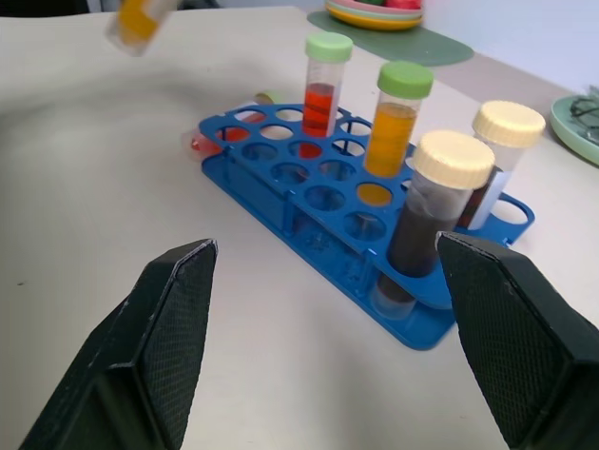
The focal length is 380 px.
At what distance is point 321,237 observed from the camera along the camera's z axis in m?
0.27

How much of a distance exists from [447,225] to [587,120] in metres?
0.46

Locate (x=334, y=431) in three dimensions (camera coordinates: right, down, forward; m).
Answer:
(0.017, 0.102, 0.185)

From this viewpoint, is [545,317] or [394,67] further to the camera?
[394,67]

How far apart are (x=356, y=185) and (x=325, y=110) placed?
76 millimetres

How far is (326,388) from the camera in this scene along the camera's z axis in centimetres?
20.1

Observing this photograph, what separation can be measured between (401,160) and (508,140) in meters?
0.08

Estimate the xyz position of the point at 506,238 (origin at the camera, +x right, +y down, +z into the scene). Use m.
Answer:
(0.137, 0.009, 0.250)

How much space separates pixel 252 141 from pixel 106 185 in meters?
0.13

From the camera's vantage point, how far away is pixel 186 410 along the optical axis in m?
0.07

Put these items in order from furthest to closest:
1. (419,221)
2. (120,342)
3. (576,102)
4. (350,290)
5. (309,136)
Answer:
(576,102)
(309,136)
(350,290)
(419,221)
(120,342)

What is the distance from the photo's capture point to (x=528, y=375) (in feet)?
0.21

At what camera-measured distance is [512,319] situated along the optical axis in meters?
0.07

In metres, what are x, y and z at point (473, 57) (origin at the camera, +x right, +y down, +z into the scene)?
(0.323, -0.310, 0.694)

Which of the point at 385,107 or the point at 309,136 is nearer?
the point at 385,107

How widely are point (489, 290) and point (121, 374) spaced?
0.07 m

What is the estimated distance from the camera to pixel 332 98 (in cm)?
30.2

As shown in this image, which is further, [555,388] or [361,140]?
[361,140]

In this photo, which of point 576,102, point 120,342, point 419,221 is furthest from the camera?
point 576,102

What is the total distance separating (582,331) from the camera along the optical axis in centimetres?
6.1

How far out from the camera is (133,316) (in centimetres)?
6.3

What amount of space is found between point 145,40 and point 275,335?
0.26 meters

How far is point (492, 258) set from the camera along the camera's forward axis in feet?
0.25
